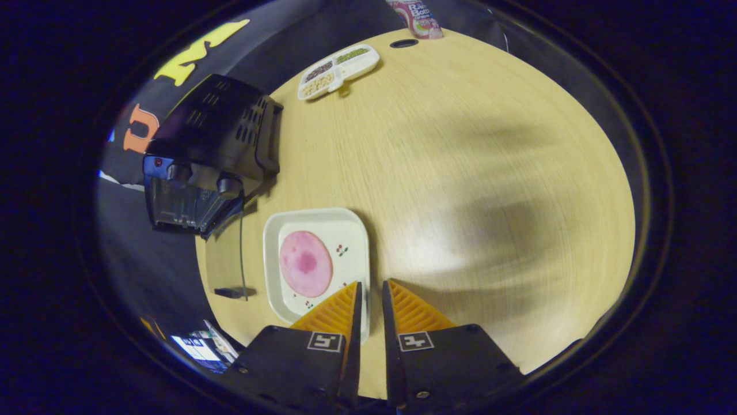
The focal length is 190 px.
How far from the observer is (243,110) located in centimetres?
18.8

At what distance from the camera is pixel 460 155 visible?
128 mm

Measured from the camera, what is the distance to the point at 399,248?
0.461 ft

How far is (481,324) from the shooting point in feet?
0.323

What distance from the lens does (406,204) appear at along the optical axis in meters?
0.143

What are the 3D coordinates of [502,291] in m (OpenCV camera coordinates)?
(0.098, 0.067, 0.097)

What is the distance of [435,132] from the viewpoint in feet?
0.459

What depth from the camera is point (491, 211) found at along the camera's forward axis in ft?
0.368

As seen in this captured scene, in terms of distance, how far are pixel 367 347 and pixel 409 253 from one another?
0.409 ft

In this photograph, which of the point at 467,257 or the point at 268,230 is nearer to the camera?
the point at 467,257

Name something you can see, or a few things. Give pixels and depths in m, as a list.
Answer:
- white plate (350,230): 0.162 m

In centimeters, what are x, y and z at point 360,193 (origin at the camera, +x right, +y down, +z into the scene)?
(-0.8, -1.8, 16.4)

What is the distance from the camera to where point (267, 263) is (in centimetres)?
18.8

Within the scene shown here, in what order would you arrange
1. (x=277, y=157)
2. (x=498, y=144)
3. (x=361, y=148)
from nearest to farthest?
(x=498, y=144)
(x=361, y=148)
(x=277, y=157)

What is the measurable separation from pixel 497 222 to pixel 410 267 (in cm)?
7.6

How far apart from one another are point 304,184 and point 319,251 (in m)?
0.088

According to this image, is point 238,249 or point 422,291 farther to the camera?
point 238,249

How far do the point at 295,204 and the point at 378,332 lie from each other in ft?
0.585
